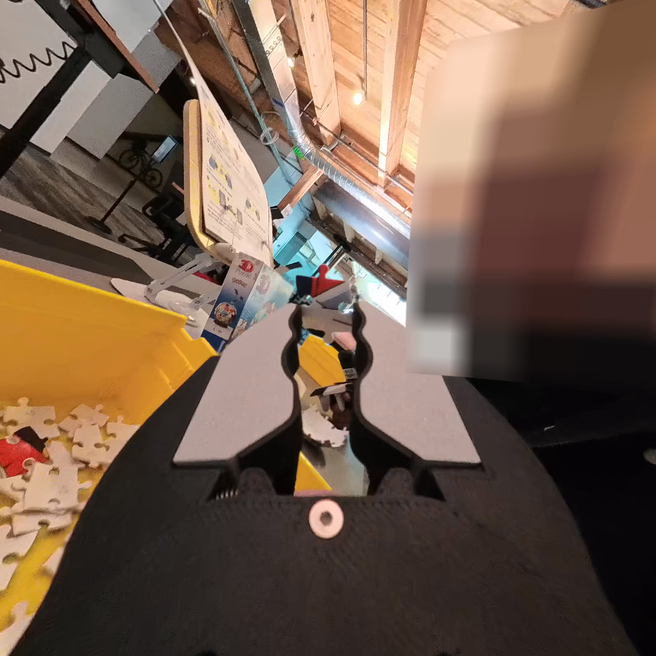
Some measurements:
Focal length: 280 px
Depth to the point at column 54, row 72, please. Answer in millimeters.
Around 1383 mm.

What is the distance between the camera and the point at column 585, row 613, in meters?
Estimated at 0.042 m.

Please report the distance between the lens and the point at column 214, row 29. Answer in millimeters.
Its depth is about 3568 mm.

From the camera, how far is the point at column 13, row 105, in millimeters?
It's roughly 3043 mm from the lens.

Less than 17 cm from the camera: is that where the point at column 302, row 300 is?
Yes.

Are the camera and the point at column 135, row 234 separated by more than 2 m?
Yes.

